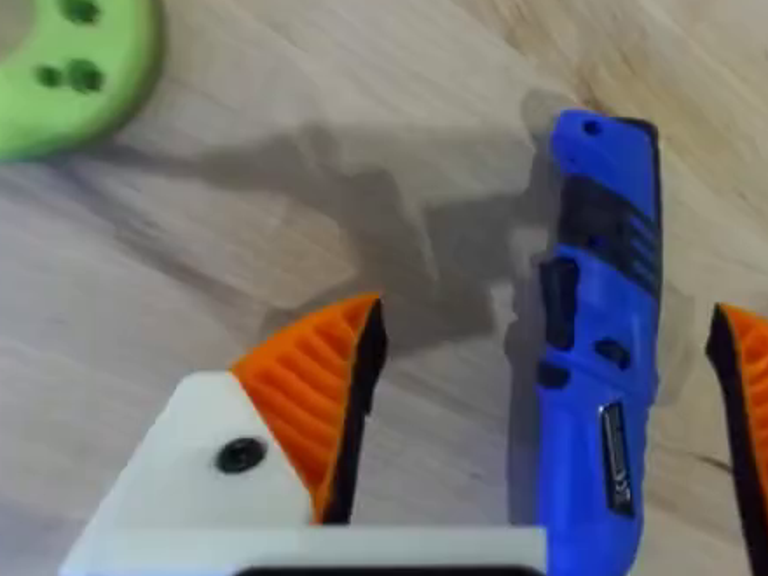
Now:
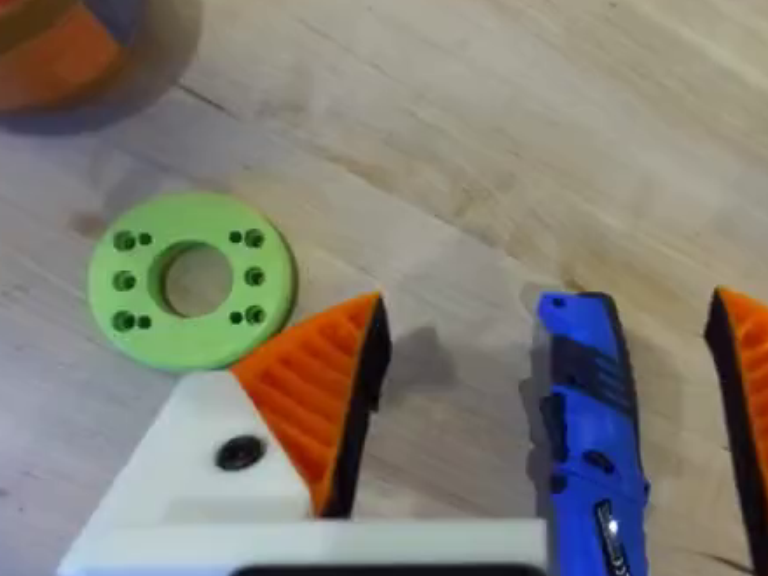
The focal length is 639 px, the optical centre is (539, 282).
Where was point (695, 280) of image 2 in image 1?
[751, 120]
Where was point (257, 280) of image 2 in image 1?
[88, 15]
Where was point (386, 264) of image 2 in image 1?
[317, 25]
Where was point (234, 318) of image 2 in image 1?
[45, 77]
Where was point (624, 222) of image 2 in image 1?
[674, 18]
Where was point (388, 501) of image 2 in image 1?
hidden
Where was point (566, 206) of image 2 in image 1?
out of view
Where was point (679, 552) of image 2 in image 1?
[666, 454]
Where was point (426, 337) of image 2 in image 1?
[373, 150]
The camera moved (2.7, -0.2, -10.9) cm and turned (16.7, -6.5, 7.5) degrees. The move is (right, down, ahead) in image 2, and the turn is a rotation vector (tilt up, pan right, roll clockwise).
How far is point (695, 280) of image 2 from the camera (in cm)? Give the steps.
Same point in image 1: (751, 120)
Lens distortion: small
Without the rotation = (751, 120) rotated by (-16.7, 6.5, -7.5) degrees = (814, 275)
Disparity in x = 814 − 695 = 119 px
Pixels from centre = 814 − 539 = 275 px
Depth = (focal length × move right − pixels from centre × move ahead) / disparity = (639 × 2.7 − 275 × (-10.9)) / 119 = (1725.3 − (-2997.5)) / 119 = 4722.8 / 119 = 39.7 cm
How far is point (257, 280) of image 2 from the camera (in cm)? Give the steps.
Same point in image 1: (88, 15)
Lens distortion: small
Without the rotation = (88, 15) rotated by (-16.7, 6.5, -7.5) degrees = (196, 273)
Disparity in x = 196 − 257 = -61 px
Pixels from centre = 196 − 539 = -343 px
Depth = (focal length × move right − pixels from centre × move ahead) / disparity = (639 × 2.7 − (-343) × (-10.9)) / (-61) = (1725.3 − 3738.7) / (-61) = -2013.4 / (-61) = 33.0 cm
